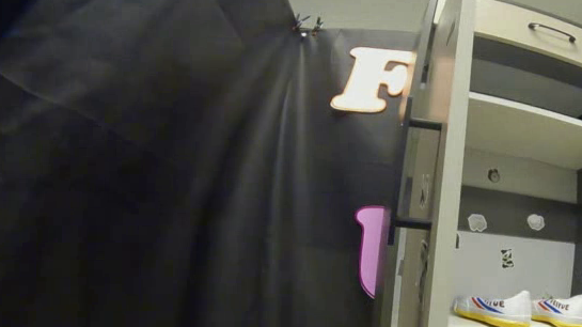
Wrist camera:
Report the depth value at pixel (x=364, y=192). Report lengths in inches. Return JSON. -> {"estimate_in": 37.6}
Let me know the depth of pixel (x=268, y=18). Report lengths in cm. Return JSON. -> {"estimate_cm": 90.2}
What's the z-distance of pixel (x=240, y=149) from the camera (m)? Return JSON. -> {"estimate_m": 0.939}
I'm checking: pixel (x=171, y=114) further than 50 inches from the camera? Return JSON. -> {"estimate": false}
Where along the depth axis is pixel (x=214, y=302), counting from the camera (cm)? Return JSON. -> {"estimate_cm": 76.5}
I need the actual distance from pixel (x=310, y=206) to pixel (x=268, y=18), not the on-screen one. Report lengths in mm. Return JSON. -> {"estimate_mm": 628}
